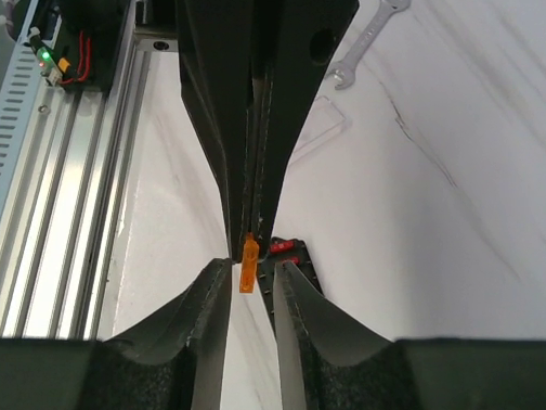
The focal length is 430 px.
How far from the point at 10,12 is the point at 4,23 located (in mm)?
15

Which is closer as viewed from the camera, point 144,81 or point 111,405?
point 111,405

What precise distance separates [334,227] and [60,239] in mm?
260

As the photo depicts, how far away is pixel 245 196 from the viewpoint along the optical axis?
0.146m

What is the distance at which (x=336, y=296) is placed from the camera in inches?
15.26

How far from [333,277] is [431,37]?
31.9 centimetres

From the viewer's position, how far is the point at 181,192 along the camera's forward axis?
0.421m

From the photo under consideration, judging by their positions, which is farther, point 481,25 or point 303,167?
point 481,25

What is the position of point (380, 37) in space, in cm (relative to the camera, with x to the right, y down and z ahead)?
(12.7, -19.7, 51.0)

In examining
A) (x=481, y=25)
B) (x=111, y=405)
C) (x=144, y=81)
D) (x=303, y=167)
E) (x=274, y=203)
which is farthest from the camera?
(x=481, y=25)

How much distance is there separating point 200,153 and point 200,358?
38.2 cm

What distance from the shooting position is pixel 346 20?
11.6cm

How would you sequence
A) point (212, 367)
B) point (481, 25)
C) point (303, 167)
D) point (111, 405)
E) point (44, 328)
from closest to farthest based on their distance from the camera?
point (111, 405)
point (212, 367)
point (44, 328)
point (303, 167)
point (481, 25)

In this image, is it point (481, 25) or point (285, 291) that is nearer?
point (285, 291)

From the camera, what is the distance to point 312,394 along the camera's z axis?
0.062 meters

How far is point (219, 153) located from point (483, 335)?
33.6 centimetres

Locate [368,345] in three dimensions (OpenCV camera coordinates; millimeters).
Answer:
(17, 25, 75)

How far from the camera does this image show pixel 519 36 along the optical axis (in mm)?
517

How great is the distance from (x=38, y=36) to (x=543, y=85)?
56.6cm

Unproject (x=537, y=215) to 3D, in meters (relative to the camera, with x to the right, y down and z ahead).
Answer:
(0.262, 0.010, 0.426)

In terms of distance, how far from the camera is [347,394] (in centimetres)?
4.7

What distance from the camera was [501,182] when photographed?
439mm

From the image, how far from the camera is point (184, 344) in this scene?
0.242 feet
